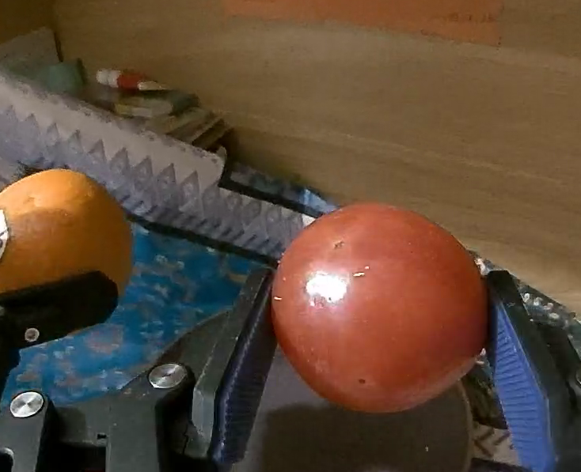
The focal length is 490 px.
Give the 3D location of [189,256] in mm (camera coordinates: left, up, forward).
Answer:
(74, -16, 354)

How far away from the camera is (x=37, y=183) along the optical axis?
0.549ft

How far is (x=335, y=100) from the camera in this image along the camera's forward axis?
0.33 m

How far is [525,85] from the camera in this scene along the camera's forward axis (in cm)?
24.9

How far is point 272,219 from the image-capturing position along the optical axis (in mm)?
367

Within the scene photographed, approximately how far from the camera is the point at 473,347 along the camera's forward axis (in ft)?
0.31

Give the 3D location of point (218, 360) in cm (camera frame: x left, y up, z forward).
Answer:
(1.4, -2.3, 8.8)

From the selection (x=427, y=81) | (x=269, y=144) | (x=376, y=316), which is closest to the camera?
(x=376, y=316)

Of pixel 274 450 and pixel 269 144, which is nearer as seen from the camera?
pixel 274 450

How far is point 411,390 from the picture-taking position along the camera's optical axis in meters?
0.09

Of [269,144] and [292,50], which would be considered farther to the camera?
[269,144]

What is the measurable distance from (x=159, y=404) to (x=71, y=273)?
10.0 cm

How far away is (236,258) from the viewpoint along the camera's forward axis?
14.41 inches

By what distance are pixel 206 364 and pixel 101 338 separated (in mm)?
279

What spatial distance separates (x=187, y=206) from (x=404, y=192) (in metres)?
0.15

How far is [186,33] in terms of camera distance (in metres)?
0.37

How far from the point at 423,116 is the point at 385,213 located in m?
0.21
